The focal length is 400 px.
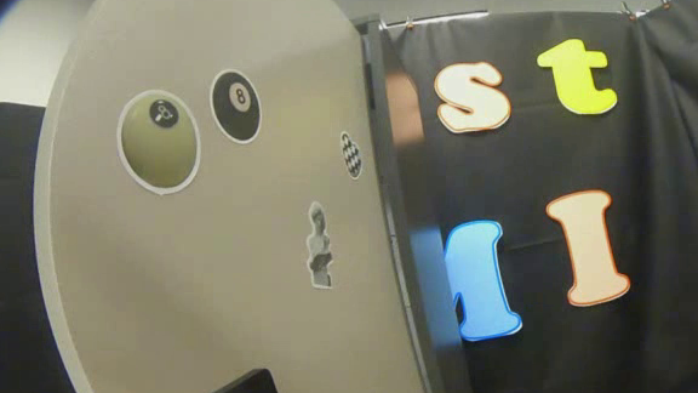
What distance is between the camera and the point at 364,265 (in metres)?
0.32

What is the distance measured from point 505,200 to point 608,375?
527 mm

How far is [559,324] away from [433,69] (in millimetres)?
762

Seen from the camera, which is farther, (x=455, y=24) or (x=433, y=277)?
(x=455, y=24)

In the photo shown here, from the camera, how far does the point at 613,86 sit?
781 mm

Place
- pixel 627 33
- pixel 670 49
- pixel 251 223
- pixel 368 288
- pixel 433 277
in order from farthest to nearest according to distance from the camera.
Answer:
pixel 627 33
pixel 670 49
pixel 433 277
pixel 368 288
pixel 251 223

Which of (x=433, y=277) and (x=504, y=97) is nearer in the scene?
(x=433, y=277)

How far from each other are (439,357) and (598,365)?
1.856 feet

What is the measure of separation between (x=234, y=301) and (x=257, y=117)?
12.1 cm

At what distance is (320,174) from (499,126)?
676 mm

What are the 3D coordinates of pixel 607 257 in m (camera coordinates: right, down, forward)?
(0.555, 0.136, 0.692)

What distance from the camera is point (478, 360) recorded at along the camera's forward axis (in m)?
0.72

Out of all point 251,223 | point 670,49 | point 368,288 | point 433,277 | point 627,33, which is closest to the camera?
point 251,223

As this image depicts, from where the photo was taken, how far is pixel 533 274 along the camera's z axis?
0.73 meters

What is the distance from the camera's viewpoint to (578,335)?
0.68m

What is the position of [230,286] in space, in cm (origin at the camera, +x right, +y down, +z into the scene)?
(-5.9, 4.5, 17.7)

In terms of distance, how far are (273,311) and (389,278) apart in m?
0.19

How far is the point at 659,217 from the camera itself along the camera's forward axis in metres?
0.65

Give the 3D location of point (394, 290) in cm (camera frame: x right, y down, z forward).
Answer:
(4.3, 10.4, 36.7)

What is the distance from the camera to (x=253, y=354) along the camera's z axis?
0.569 ft

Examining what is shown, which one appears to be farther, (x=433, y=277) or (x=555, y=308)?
(x=555, y=308)

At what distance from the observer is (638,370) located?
0.62 m

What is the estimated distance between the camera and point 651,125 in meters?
0.70
